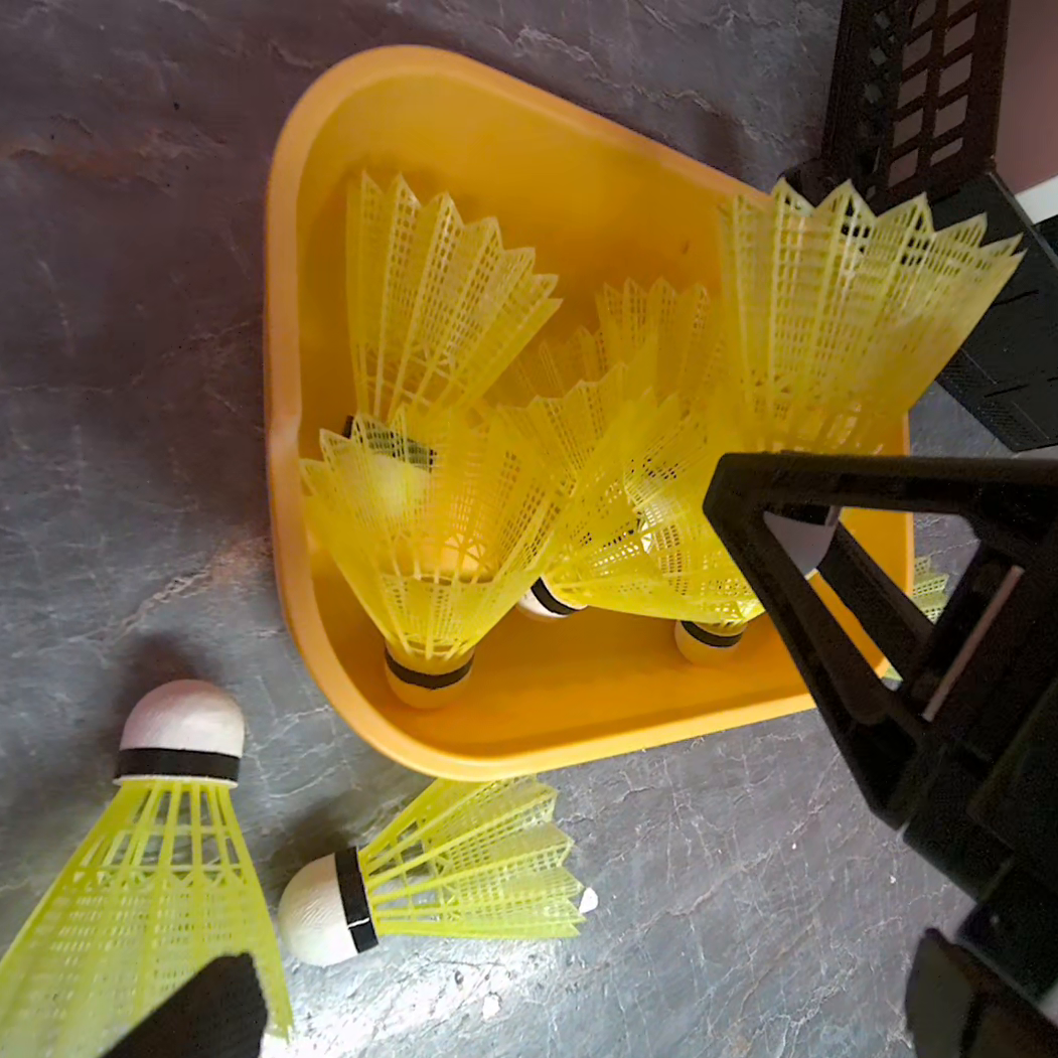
I need the width of the yellow-green shuttlecock at column 451, row 304.
(a) 3.4 inches
(b) 1.4 inches
(c) 2.1 inches
(d) 0.9 inches
(c)
Between the orange storage box at column 639, row 198 and the yellow-green shuttlecock at column 451, row 304, what's the distance?
(a) 1.9 inches
(b) 3.1 inches
(b)
closer to camera: the orange storage box or the yellow-green shuttlecock at column 451, row 304?
(a) the yellow-green shuttlecock
(b) the orange storage box
(a)
